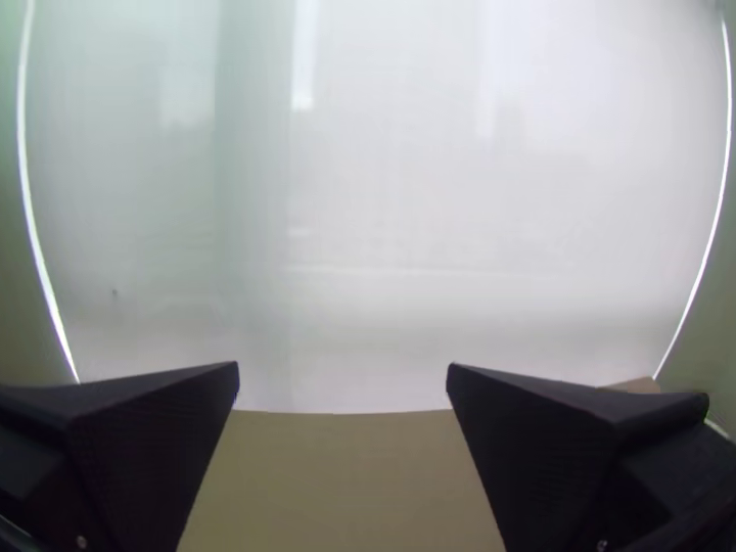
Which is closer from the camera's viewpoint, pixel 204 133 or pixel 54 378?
pixel 204 133

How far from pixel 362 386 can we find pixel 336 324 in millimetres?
173

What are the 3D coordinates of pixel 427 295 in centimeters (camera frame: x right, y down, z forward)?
(11.7, 3.8, 68.0)

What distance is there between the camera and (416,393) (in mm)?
778

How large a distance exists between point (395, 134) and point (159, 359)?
2.205ft

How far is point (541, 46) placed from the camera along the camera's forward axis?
0.502 metres

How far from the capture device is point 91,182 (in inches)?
19.91

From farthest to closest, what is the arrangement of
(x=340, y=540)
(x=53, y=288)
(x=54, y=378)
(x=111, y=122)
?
(x=54, y=378) → (x=53, y=288) → (x=111, y=122) → (x=340, y=540)

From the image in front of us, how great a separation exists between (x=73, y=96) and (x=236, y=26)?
35.3 centimetres

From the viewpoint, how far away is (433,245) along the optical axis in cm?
64.0

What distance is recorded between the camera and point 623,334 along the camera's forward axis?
2.641ft

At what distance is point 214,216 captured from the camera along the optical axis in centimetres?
56.9

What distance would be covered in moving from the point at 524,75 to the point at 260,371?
79.6 centimetres

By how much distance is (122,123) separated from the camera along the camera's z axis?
18.69 inches

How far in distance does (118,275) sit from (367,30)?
0.659 meters

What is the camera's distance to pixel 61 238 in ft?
1.762

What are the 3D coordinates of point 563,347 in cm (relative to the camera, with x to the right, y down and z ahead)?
(49.9, 17.6, 78.4)

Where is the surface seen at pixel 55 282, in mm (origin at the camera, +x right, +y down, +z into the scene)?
(-711, 11, 572)

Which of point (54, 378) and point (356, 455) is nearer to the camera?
point (356, 455)

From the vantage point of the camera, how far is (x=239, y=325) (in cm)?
66.1

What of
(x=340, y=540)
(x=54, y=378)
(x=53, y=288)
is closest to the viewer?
(x=340, y=540)

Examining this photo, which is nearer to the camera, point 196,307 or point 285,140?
point 285,140

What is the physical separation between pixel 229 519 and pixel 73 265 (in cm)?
60.6
